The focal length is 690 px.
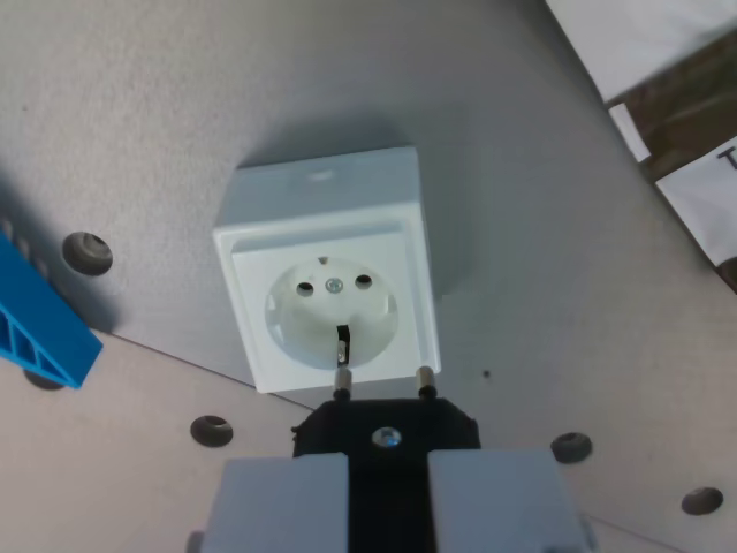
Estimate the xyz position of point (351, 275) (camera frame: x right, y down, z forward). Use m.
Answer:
(-0.007, -0.003, 0.219)

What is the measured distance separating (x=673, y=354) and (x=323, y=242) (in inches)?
6.14

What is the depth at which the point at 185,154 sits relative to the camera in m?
0.236

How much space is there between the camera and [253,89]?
224 mm

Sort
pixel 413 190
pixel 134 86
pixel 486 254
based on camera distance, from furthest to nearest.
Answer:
pixel 486 254, pixel 134 86, pixel 413 190

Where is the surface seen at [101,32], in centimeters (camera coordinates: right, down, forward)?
(-8.3, -7.8, 21.7)

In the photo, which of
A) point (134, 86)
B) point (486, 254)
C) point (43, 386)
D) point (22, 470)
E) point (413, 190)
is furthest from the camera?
point (22, 470)

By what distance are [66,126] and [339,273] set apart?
0.338ft

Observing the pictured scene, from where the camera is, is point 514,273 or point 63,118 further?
point 514,273

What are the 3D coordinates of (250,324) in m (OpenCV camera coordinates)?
(-0.037, 0.011, 0.211)

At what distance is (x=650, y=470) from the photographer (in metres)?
0.306

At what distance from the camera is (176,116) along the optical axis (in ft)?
0.753

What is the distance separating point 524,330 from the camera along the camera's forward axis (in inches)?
10.58

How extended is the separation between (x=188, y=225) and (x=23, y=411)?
4.67 inches

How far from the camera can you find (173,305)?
266mm

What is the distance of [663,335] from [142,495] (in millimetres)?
233

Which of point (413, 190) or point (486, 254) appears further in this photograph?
point (486, 254)

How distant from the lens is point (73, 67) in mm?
223

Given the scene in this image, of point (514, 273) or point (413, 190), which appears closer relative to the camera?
point (413, 190)

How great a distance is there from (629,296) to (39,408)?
0.239 metres

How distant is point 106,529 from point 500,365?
201mm

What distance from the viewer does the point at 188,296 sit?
0.264m

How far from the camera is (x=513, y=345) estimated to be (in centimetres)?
27.3
